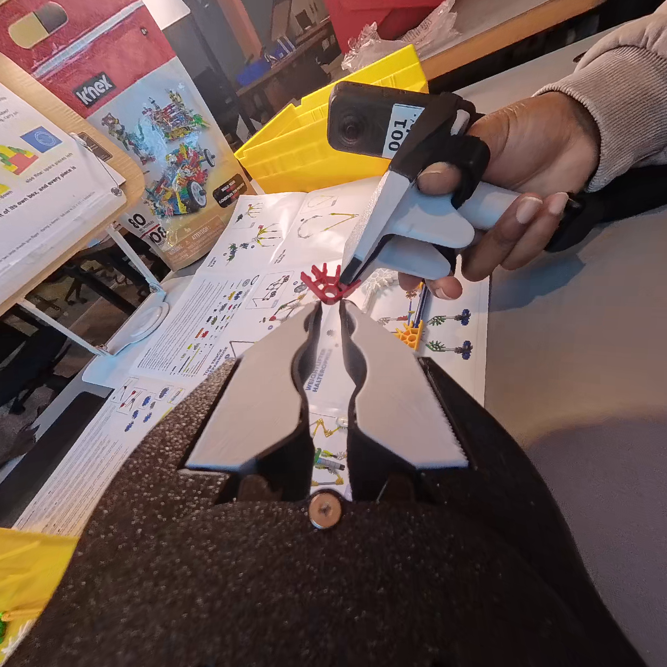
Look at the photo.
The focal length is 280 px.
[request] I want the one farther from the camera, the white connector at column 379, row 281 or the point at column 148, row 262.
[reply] point at column 148, row 262
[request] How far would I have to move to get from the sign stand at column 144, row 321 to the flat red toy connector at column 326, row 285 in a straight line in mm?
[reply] 435
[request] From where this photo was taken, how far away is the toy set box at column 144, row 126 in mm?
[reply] 446
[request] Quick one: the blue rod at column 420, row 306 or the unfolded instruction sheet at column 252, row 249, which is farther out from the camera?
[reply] unfolded instruction sheet
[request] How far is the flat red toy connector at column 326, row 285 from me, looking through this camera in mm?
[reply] 148
